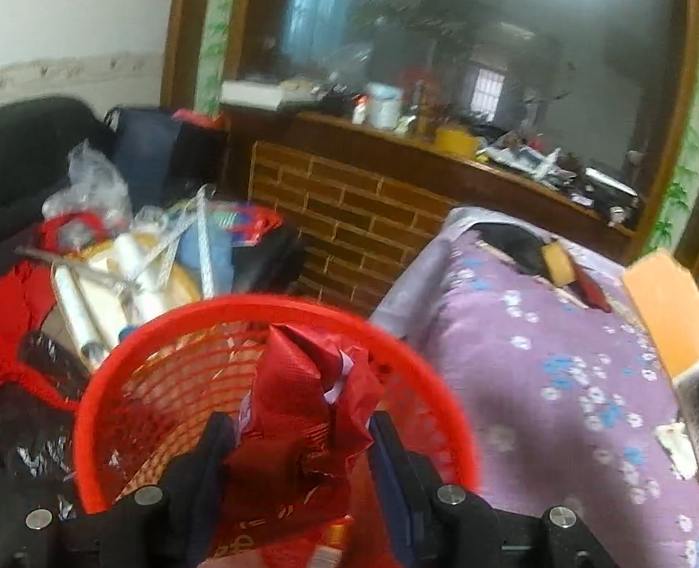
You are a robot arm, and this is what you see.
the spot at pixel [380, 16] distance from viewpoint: 93.0 cm
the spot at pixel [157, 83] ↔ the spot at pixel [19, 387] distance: 127.5 cm
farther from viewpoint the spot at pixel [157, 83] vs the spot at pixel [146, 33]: the spot at pixel [157, 83]
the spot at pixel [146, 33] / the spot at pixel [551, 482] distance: 165.0 cm
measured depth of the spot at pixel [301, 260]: 108.6 cm
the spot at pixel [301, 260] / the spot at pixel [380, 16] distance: 78.6 cm
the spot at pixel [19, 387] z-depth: 46.9 cm
